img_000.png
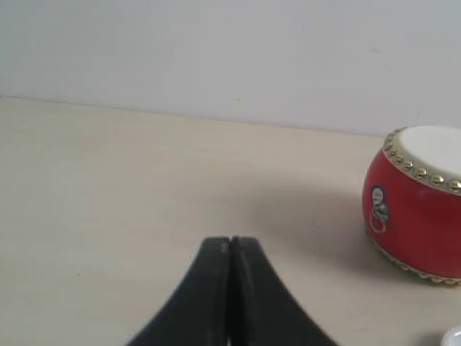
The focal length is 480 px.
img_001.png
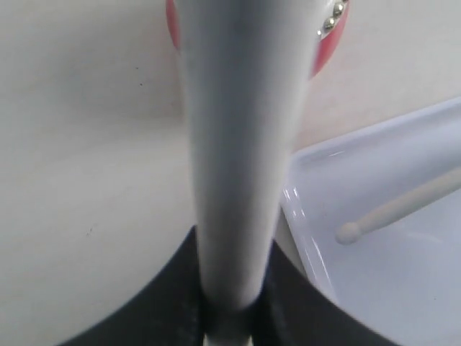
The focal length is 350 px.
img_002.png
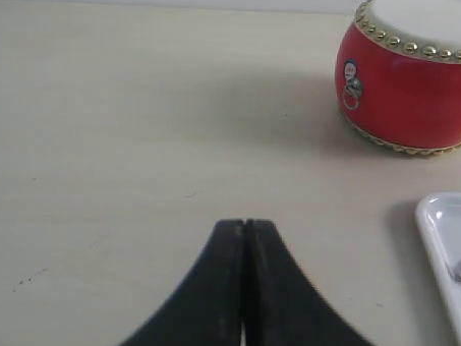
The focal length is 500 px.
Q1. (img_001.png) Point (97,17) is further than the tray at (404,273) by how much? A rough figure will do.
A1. It's 48 mm deeper.

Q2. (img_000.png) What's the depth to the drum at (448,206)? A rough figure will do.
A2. 394 mm, roughly.

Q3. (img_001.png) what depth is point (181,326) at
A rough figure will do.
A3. Approximately 63 mm.

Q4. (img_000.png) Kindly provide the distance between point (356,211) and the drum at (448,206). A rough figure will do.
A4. Around 144 mm.

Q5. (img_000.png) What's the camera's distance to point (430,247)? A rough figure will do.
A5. It's 413 mm away.

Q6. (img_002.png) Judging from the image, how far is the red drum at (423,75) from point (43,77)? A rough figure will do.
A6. Estimated: 365 mm.

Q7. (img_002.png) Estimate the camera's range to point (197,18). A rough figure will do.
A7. 638 mm or so.

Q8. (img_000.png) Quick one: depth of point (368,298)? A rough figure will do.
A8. It's 417 mm away.

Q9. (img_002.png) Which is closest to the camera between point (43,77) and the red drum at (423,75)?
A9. The red drum at (423,75), by the look of it.

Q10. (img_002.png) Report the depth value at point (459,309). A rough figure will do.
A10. Close to 310 mm.

